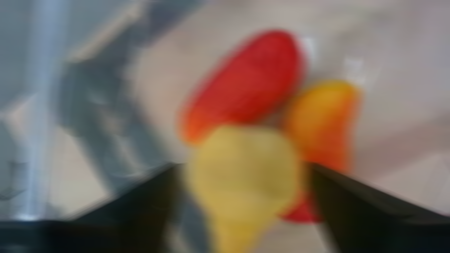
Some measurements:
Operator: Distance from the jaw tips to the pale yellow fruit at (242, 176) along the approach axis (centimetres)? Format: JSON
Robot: {"result_cm": 4.3}
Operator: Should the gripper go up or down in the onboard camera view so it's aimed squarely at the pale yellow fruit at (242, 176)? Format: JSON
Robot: {"result": "down"}
